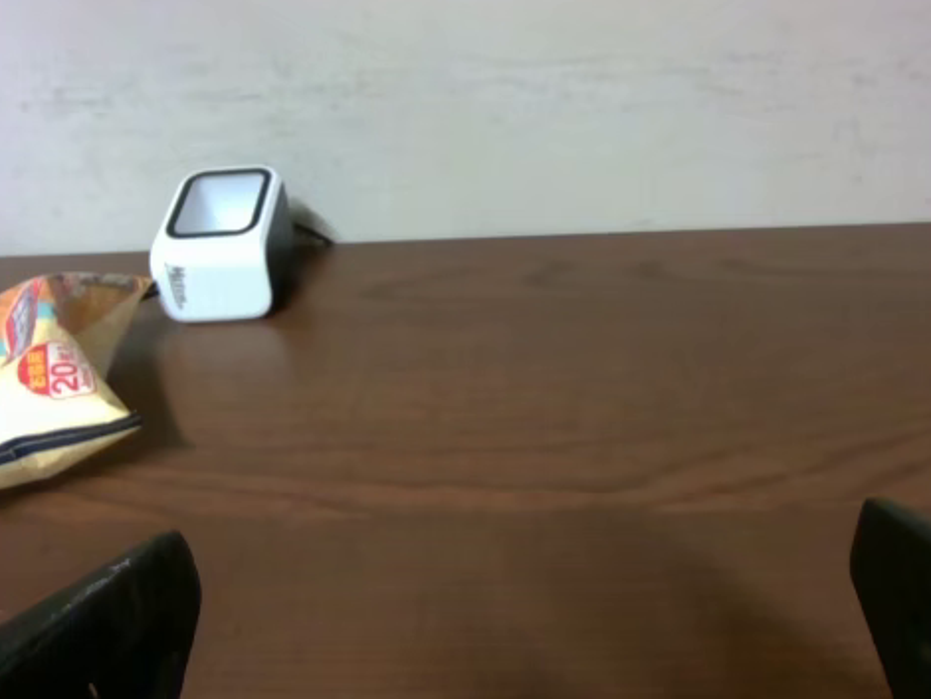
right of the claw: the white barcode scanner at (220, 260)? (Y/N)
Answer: N
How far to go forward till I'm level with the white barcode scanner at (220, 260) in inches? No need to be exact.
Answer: Approx. 15 inches.
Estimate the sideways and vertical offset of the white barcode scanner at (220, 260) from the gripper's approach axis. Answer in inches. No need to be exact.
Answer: 8 inches to the left, 3 inches down.
